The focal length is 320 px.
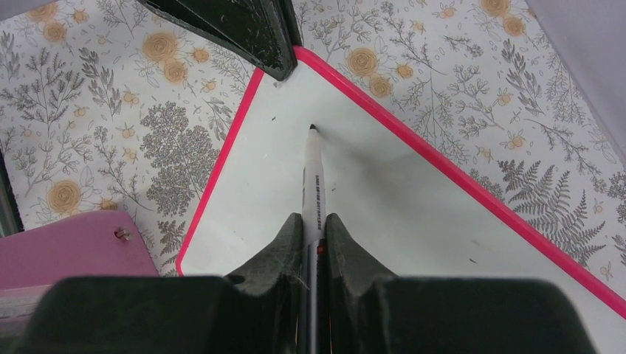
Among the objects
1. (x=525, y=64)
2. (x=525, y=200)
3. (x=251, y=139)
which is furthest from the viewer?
(x=525, y=64)

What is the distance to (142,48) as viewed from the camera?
41.3cm

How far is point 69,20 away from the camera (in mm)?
419

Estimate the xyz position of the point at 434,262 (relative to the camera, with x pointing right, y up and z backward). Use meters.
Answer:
(0.066, -0.045, -0.177)

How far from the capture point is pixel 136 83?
0.405 m

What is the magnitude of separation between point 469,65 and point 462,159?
0.419 ft

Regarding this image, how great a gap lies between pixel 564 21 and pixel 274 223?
454 mm

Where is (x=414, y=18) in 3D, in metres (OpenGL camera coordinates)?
(0.131, 0.216, -0.423)

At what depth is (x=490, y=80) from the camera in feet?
1.346

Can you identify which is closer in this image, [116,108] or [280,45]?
[280,45]

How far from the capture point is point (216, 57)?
0.412m

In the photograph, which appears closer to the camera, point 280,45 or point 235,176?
point 280,45

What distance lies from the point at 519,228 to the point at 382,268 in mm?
104

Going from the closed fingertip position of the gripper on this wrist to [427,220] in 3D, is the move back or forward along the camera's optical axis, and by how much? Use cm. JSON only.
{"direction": "forward", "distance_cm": 1.9}

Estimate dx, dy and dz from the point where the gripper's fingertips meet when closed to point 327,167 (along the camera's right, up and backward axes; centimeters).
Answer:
(0.7, 2.6, -3.4)

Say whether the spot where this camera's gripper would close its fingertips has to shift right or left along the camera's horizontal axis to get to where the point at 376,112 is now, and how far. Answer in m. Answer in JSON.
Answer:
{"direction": "right", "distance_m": 0.031}

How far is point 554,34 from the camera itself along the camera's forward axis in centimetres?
42.1

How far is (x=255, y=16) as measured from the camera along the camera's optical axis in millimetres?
152

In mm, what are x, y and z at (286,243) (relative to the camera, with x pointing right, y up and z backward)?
(-9, -20, -103)

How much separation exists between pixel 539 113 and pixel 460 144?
0.372 feet

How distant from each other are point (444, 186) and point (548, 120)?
1.140ft

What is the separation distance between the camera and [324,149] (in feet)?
0.591

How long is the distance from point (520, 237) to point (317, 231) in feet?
0.330

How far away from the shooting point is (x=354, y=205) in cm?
18.6

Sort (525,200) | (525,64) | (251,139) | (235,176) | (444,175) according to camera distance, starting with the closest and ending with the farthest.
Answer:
(444,175), (251,139), (235,176), (525,200), (525,64)

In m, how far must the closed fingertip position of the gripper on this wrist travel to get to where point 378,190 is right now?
0.045
